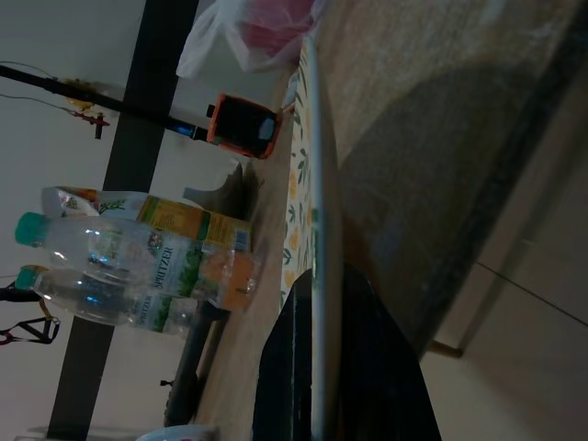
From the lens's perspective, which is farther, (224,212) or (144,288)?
(224,212)

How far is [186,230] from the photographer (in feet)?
1.262

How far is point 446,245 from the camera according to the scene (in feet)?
0.335

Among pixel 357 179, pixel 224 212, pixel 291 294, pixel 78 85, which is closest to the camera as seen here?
pixel 291 294

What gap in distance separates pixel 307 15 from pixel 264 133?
13.9 cm

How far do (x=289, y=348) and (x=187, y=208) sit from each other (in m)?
0.368

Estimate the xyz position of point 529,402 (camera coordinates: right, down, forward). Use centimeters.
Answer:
(52.7, 41.8, 84.0)

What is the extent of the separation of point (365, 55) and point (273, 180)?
205mm

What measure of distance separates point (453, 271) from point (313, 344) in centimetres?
5.2

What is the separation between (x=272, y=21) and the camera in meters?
0.414

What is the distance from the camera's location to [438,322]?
4.05 inches

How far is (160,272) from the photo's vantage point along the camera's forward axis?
1.054 feet

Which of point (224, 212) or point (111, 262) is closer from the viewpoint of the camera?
point (111, 262)

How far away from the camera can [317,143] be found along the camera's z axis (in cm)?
7.8

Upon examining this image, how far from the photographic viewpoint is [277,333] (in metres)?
0.071

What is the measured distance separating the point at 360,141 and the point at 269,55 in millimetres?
307

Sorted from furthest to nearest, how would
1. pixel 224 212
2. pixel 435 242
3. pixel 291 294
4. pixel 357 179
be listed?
pixel 224 212 > pixel 357 179 > pixel 435 242 > pixel 291 294

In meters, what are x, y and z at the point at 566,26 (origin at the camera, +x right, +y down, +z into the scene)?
(0.065, -0.047, 0.090)

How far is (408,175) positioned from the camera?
5.31 inches

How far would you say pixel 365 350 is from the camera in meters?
0.067

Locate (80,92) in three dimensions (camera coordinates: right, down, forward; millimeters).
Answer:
(-612, -356, 1043)

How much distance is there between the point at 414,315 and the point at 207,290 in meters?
0.262

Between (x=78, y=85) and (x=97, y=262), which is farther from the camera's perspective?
(x=78, y=85)
